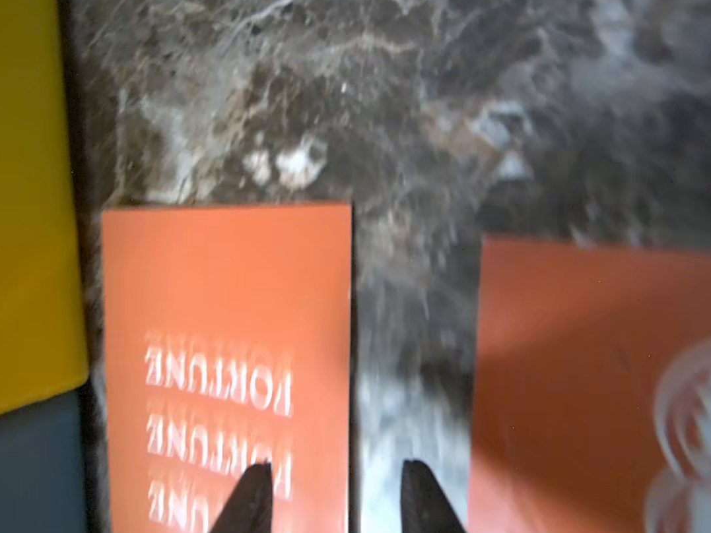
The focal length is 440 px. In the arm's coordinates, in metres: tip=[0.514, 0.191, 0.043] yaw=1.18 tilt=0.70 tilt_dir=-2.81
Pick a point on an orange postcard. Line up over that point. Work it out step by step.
Orange postcard: at (227, 283)
Spot straight below the gripper: (377, 441)
Error right in the picture ≈ -0.051 m
Error up in the picture ≈ 0.036 m
Picture right, in the arm's axes = (cos(yaw), sin(yaw)) = (cos(1.18), sin(1.18)) = (0.381, 0.925)
Picture up, in the arm's axes = (-sin(yaw), cos(yaw)) = (-0.925, 0.381)
Move = error right · picture right + error up · picture up = -0.051 · (0.381, 0.925) + 0.036 · (-0.925, 0.381) = (-0.053, -0.033) m
New position = tip + move = (0.514, 0.191) + (-0.053, -0.033) = (0.461, 0.158) m
Length of the move = √((-0.053)² + (-0.033)²) = 0.062 m
Lined up to begin with (within 0.02 m)? 0.062 ≥ 0.02, so no
